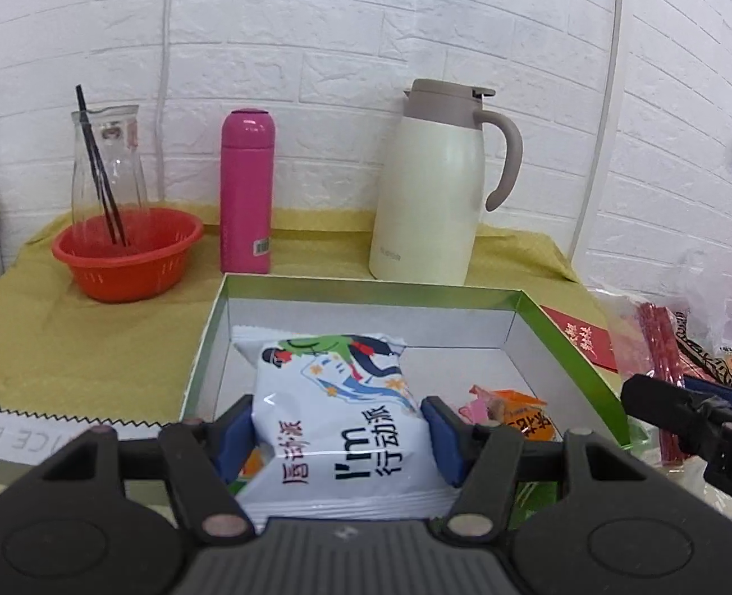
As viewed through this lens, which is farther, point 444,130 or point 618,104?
point 618,104

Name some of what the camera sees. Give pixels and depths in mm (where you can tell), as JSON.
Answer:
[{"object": "cream thermos jug", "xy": [433, 193], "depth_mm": 472}, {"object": "glass carafe", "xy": [107, 159]}, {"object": "small orange snack packet", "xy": [522, 415], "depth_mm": 264}, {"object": "white snack bag", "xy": [337, 406], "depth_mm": 134}, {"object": "red colander", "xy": [129, 261], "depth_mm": 362}, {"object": "open green-rimmed box", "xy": [573, 356], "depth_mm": 309}]

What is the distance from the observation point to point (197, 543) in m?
0.054

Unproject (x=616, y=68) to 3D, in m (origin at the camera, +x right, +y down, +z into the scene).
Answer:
(0.424, -0.384, 0.531)

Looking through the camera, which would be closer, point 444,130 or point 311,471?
point 311,471

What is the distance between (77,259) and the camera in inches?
13.72

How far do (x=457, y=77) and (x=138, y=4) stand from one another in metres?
0.449

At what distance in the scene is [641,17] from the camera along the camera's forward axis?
0.494 meters

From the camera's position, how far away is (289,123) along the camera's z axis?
0.512 m

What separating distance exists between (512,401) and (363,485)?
0.192 meters

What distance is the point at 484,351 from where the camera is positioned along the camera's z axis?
1.352 ft

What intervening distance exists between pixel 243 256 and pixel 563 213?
52.3cm

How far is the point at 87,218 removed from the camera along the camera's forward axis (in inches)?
14.99

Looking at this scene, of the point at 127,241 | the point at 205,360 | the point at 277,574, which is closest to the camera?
the point at 277,574

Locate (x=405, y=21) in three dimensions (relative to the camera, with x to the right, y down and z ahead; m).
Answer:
(0.055, -0.369, 0.470)

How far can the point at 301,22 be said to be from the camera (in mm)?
449

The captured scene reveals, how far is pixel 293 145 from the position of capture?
0.528 meters

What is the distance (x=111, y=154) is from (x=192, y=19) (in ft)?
0.712
